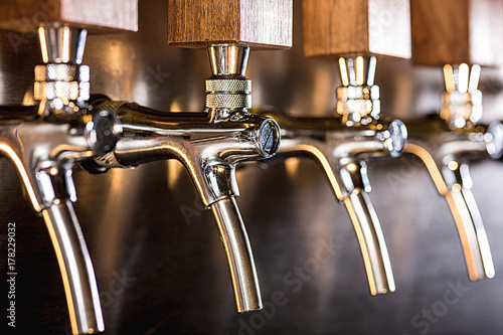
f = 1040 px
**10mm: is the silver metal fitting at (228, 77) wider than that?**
yes

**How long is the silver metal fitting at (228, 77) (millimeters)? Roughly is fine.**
32mm

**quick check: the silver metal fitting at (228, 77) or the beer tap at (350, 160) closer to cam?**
the silver metal fitting

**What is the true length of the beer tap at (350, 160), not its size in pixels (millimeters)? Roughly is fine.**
134mm

